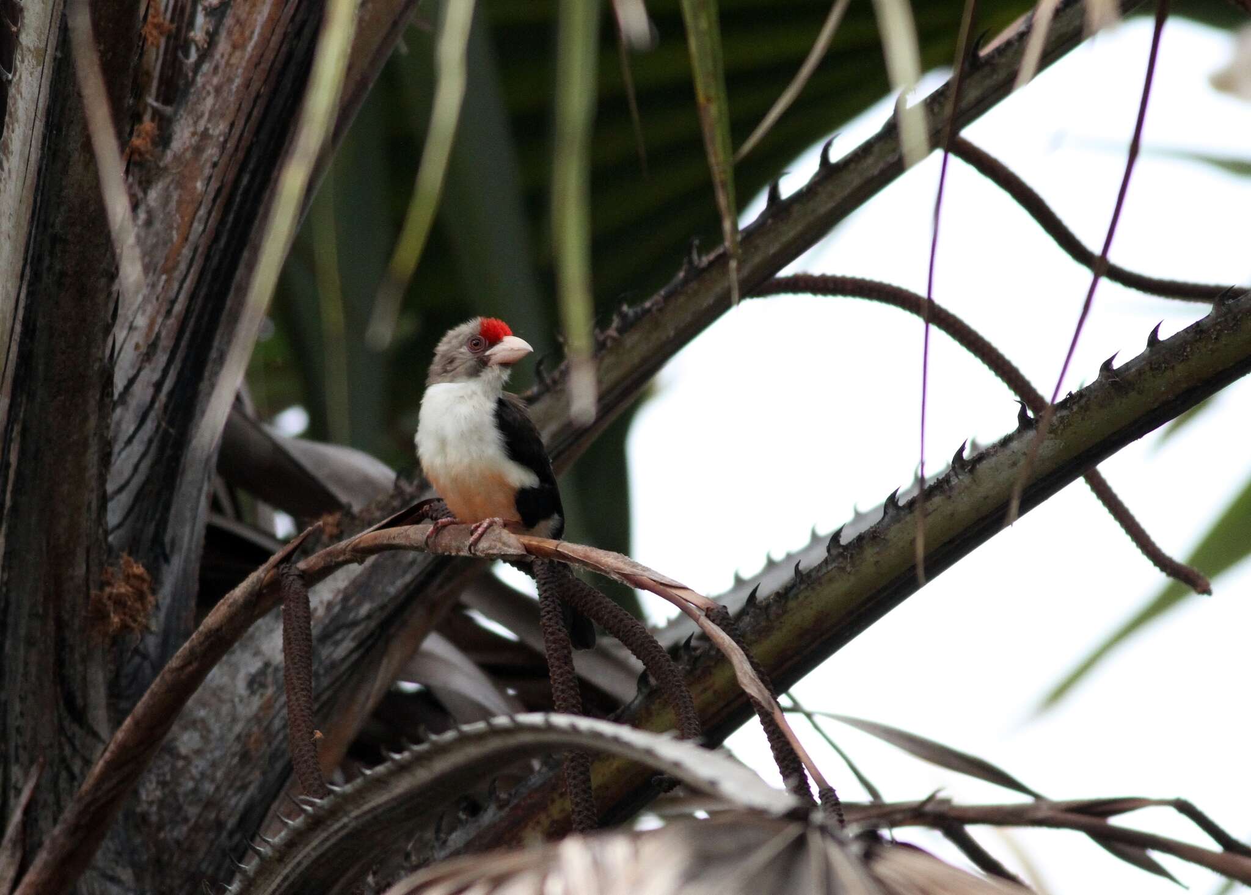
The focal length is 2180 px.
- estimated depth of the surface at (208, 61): 94.9 centimetres
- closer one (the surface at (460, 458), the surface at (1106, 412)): the surface at (1106, 412)
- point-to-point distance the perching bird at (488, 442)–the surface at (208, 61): 31.0 centimetres
